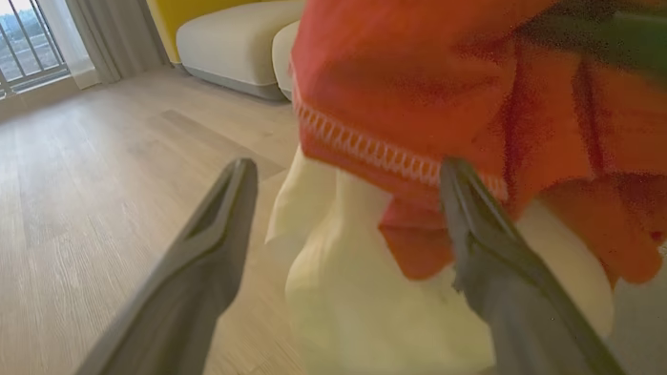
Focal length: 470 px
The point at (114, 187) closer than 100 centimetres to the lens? No
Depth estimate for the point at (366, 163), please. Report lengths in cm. 13 centimetres, roughly.
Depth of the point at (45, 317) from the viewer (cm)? About 113 centimetres from the camera.
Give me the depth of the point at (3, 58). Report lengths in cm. It's about 316 centimetres away.
